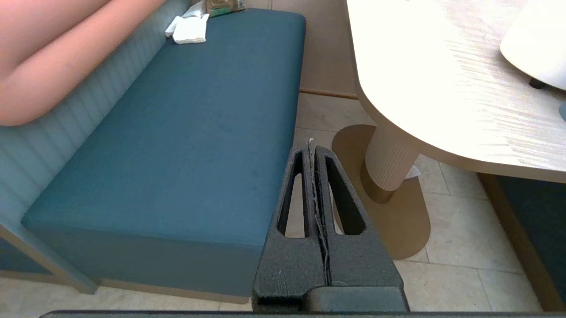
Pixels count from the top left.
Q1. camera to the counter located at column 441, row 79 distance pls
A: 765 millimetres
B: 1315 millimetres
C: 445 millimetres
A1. C

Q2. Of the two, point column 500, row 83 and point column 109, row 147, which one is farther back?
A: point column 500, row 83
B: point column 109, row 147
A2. B

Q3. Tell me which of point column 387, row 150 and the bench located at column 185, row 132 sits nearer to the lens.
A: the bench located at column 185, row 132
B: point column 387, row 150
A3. A

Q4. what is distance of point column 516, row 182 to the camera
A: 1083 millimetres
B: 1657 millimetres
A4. A

